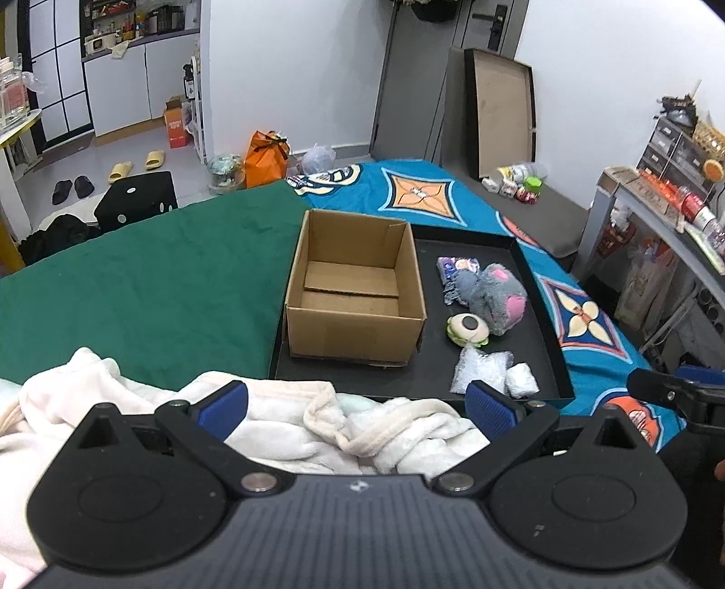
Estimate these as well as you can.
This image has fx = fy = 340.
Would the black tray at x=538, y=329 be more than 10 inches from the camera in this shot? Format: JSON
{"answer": true}
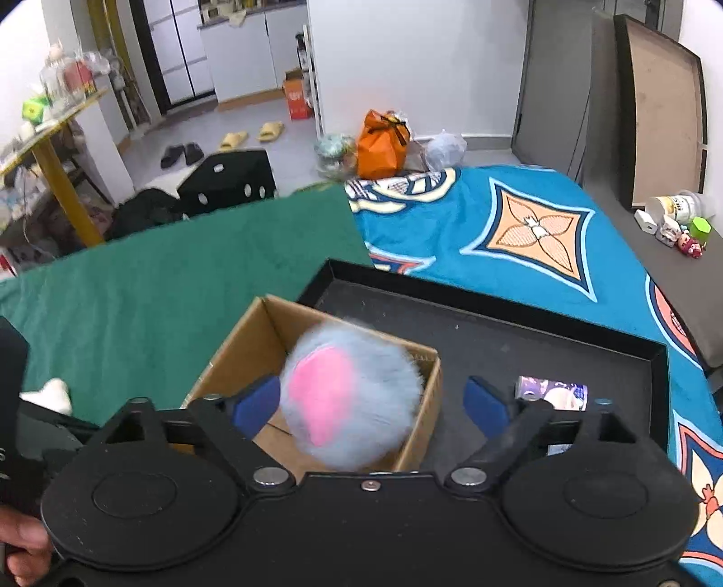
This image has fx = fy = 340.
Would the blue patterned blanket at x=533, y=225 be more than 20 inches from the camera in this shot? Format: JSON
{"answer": false}
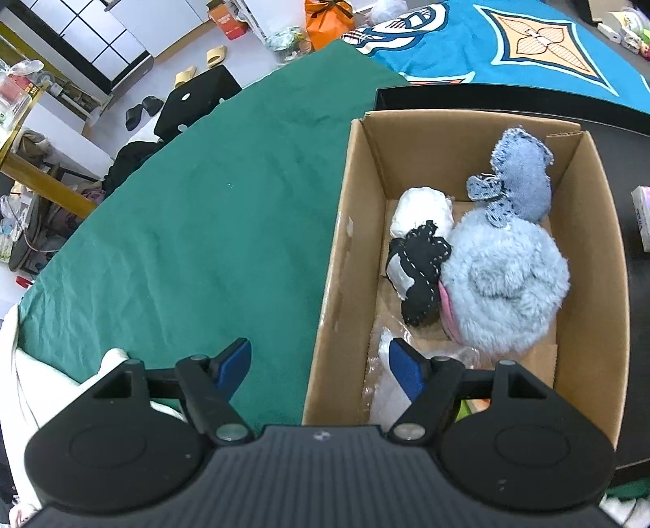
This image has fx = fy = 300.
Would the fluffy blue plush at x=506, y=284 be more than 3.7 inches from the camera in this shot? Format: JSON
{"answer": true}
